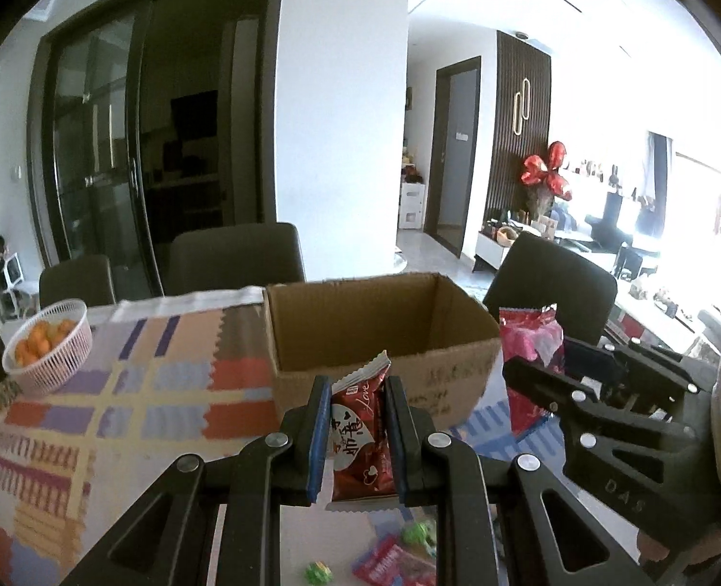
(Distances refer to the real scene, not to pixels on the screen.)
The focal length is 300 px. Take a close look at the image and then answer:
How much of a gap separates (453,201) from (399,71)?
7.688ft

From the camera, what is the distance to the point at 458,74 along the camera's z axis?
2501mm

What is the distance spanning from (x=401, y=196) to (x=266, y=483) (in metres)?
3.645

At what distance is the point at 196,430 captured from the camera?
306mm

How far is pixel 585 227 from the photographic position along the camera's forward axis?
283.3 cm

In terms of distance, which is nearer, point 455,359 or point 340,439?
point 340,439

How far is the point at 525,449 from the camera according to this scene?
0.298 metres

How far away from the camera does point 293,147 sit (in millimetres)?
1168

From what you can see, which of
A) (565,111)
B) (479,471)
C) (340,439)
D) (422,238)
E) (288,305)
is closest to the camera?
(479,471)

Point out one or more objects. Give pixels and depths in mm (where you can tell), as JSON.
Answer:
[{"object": "patterned tablecloth", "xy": [120, 406], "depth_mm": 310}, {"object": "red wrapper", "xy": [399, 572]}, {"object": "cardboard box", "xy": [384, 329], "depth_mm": 401}, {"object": "dark red packet", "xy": [360, 435], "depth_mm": 99}]

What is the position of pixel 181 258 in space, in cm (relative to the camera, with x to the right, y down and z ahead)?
(-47.4, -9.8, 68.2)

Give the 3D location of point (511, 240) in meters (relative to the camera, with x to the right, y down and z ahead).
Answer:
(1.189, -0.427, 2.101)

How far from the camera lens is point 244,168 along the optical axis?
129.6 centimetres

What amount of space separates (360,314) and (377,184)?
1116mm

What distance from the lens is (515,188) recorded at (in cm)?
229.0

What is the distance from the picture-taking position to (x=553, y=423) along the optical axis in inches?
12.92

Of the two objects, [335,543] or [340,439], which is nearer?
[340,439]

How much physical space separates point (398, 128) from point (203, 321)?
3.926 ft
